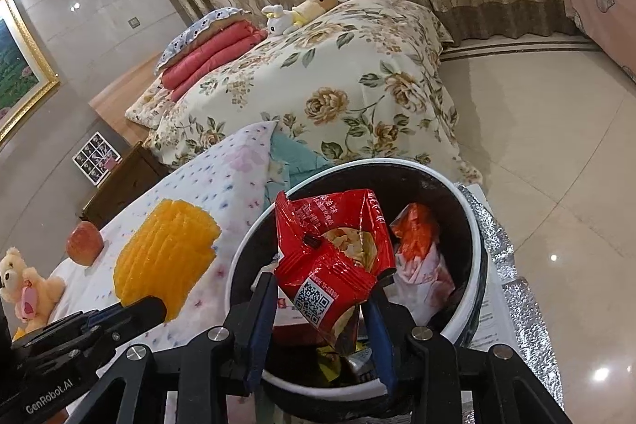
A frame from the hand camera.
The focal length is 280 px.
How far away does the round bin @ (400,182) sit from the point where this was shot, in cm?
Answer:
I'd say 24.3cm.
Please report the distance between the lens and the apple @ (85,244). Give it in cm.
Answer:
It's 41.2cm away.
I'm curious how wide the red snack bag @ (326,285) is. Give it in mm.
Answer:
The red snack bag @ (326,285): about 45mm.
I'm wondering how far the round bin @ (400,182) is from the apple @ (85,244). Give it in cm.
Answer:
Close to 56.2cm.
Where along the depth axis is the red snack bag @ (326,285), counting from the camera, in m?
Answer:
0.102m from the camera.
